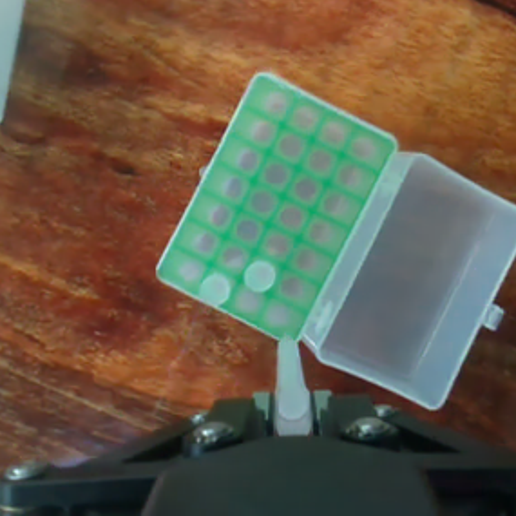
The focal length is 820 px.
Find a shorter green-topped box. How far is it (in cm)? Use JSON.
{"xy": [343, 243], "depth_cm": 43.4}
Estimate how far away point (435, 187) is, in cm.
55.9
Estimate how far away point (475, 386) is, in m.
0.57
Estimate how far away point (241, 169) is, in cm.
43.6
